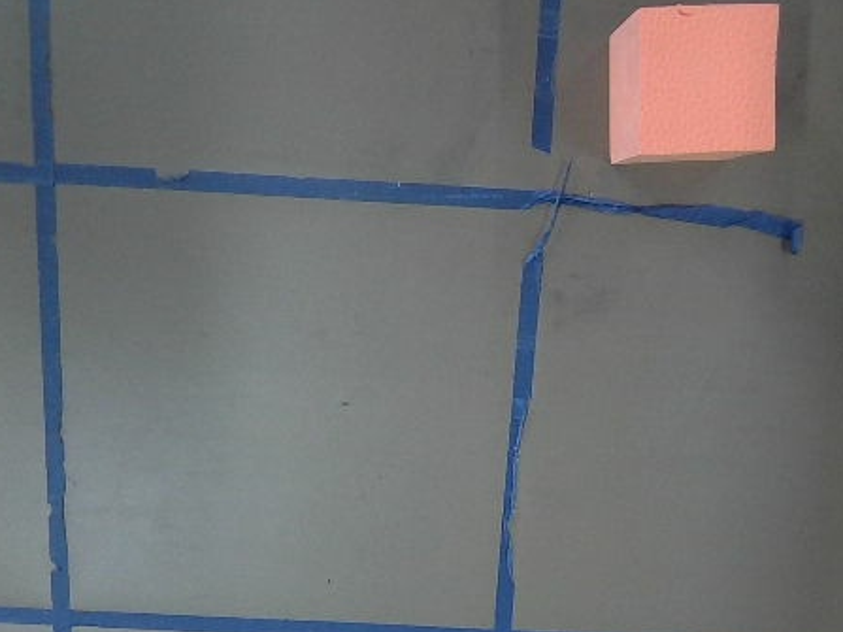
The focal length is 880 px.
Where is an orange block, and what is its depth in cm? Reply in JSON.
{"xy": [693, 65], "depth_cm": 36.5}
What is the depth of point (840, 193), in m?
0.437
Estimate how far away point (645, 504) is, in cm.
47.3
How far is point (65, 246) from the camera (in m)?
0.439
